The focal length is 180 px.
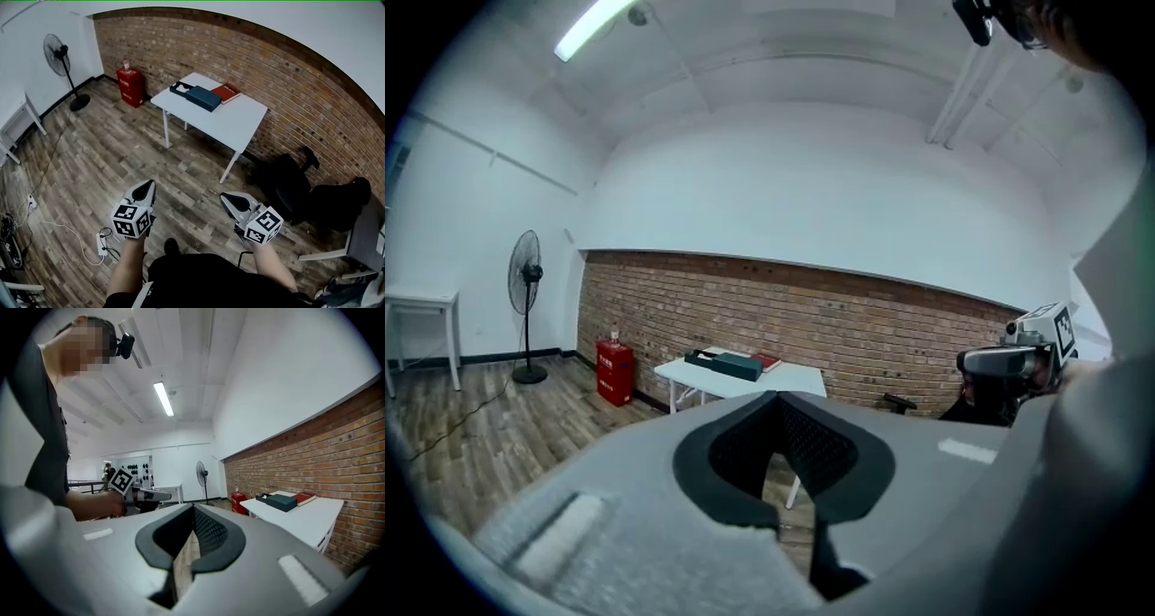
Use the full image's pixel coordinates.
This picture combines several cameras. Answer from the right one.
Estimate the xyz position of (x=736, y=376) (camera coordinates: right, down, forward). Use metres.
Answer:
(-0.171, 0.352, 0.859)

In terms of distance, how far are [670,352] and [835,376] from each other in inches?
52.62

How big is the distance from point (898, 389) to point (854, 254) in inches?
39.62

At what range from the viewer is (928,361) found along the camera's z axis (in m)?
1.05

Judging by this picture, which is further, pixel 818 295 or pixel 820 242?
pixel 818 295

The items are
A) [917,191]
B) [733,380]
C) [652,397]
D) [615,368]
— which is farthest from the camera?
[652,397]

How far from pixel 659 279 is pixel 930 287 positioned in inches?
82.96

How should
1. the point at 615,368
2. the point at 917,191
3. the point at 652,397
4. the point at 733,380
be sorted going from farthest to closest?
the point at 652,397
the point at 615,368
the point at 917,191
the point at 733,380

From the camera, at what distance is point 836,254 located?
1075 mm

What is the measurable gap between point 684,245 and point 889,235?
1442 millimetres

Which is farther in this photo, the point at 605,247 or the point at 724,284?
the point at 605,247

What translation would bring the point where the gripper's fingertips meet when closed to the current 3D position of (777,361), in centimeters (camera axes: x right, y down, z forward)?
(2.5, 30.2, 100.3)

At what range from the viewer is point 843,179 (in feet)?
3.52

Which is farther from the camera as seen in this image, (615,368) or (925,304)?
(615,368)

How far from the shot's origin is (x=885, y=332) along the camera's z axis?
1.12 m

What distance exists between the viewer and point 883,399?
1.10 meters

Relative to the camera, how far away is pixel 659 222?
1.34 m

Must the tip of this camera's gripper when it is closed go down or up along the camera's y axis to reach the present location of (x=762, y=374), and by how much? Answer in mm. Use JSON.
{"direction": "down", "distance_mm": 329}

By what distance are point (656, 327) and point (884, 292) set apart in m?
1.85

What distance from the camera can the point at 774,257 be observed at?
114.5 cm

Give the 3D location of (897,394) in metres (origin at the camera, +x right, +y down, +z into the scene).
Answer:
(0.914, 0.652, 1.079)

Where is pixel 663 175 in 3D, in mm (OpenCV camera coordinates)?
(-1036, -1252, 1376)

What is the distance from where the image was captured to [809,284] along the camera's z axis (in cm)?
123.6

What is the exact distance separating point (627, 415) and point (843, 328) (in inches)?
75.07

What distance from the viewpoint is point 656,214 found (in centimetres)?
135.5

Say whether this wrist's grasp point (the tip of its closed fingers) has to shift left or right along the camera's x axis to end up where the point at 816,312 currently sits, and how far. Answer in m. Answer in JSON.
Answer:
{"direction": "right", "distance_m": 0.306}

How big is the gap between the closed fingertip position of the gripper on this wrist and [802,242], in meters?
1.12
